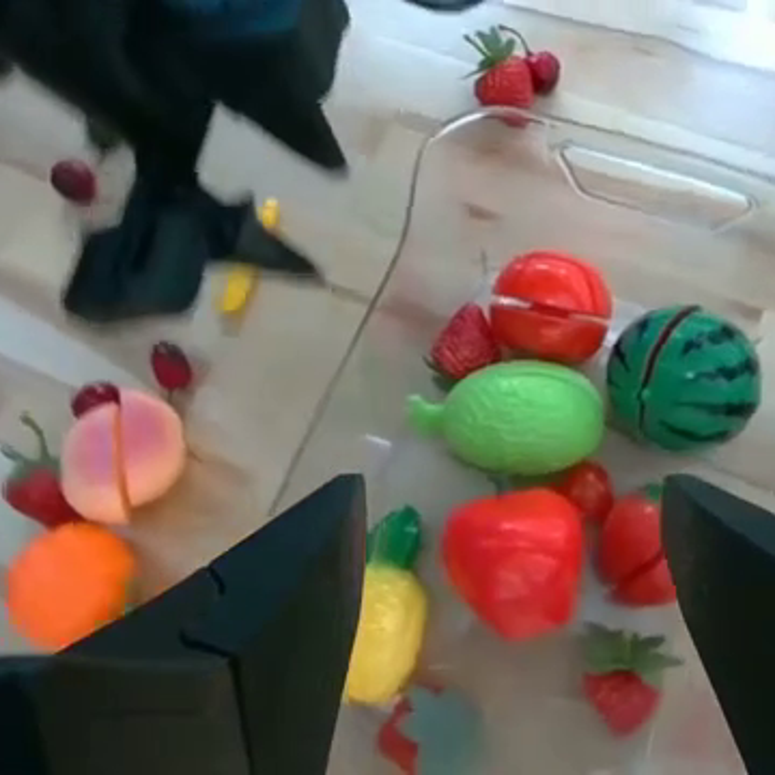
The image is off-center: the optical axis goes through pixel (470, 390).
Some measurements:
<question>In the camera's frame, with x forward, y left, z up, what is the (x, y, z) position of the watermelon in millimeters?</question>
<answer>(264, -82, 2)</answer>
